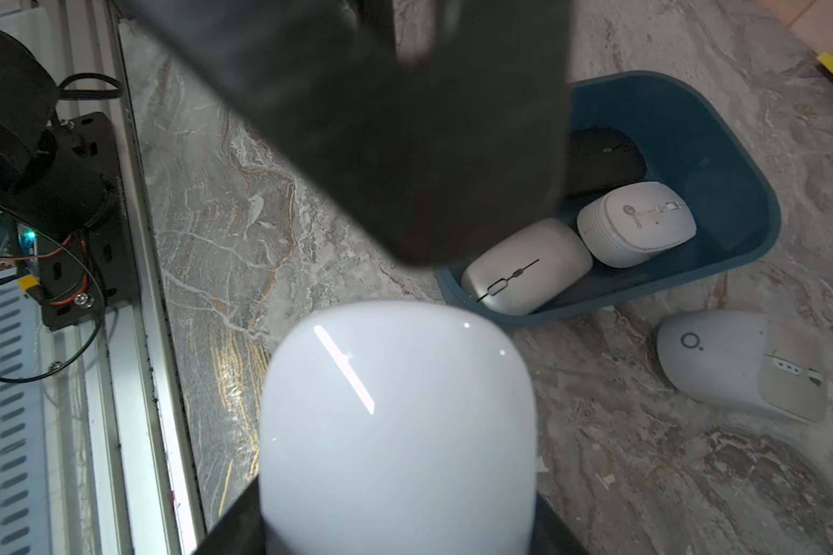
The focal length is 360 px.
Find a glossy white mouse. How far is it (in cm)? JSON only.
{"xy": [395, 422], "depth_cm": 7.1}
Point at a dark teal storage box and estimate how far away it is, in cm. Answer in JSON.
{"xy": [734, 188], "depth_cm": 27.2}
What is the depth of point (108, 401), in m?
0.27
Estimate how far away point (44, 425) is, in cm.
26.4
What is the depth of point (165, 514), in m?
0.24
